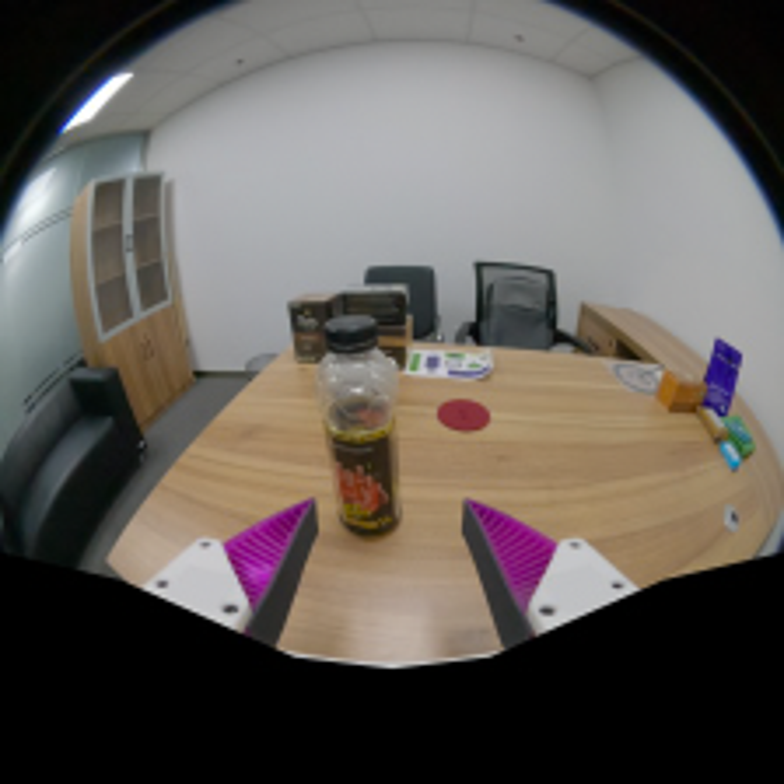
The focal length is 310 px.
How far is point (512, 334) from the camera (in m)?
1.27
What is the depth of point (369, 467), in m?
0.26
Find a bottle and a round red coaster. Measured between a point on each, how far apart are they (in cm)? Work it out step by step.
Bottle: at (358, 386), depth ≈ 22.6 cm
Round red coaster: at (460, 414), depth ≈ 50.7 cm
Gap across the image ≈ 14.5 cm
Depth gap = 50.7 - 22.6 = 28.1 cm
Distance = √(gap across the image² + depth gap²) = √(14.5² + 28.1²) = 31.6 cm
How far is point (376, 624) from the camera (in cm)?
21.7
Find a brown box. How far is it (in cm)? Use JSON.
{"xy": [309, 313], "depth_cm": 63.8}
